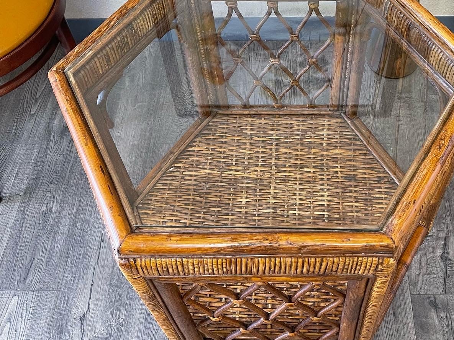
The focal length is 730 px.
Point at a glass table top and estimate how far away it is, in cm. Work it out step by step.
Location: (260, 106)
Endpoints: (84, 109), (448, 101)
Size in pixels = √((448 - 84)² + (109 - 101)²) = 364 px
True size ≈ 62.1 cm
Depth = focal length × true size / size in pixels = 730 × 62.1 / 364 = 124.5 cm
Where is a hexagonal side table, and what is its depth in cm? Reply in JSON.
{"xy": [268, 149], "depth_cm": 128.0}
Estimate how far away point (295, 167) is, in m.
1.25
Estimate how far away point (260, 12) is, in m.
1.29
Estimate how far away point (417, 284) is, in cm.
148.7
